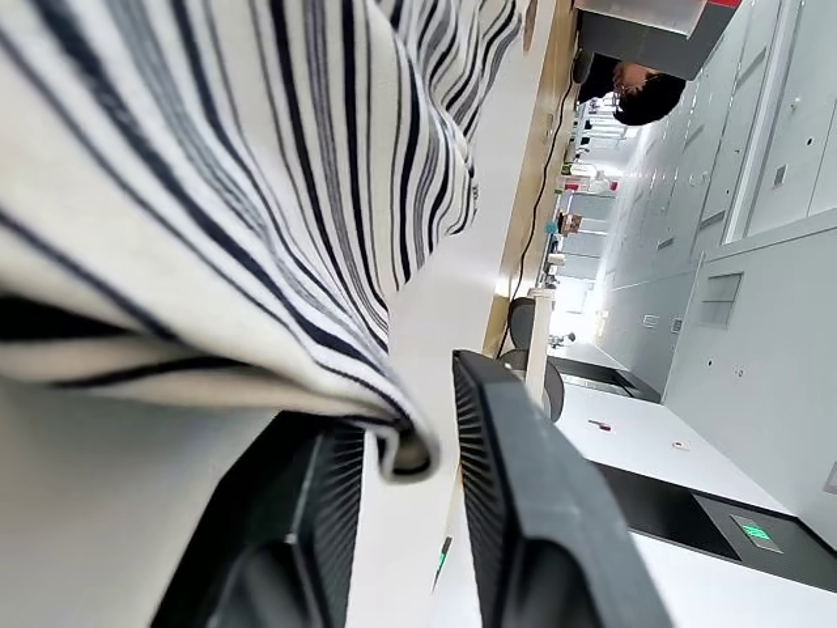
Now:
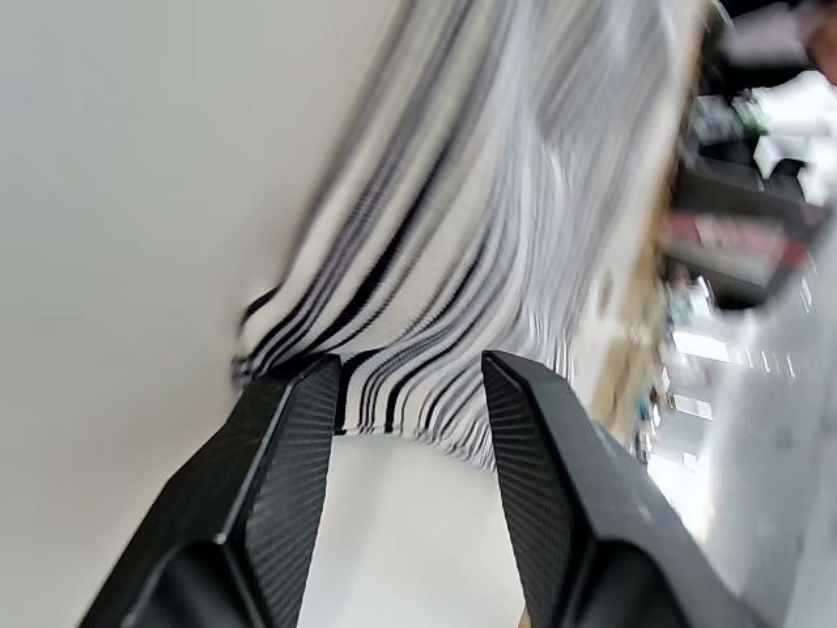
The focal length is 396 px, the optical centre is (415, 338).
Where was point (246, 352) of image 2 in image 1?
moved
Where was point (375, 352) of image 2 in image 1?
moved
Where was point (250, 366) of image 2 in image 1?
moved
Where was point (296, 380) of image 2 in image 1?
on the gripper
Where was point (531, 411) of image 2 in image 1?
on the gripper
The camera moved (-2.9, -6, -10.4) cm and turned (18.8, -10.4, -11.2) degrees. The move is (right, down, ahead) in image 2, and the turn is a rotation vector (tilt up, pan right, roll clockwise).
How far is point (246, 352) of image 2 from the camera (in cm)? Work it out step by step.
In image 1: it moved, so can't triangulate
Depth ≈ 8.2 cm
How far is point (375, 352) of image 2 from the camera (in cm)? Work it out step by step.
In image 1: it moved, so can't triangulate
Depth ≈ 10.0 cm
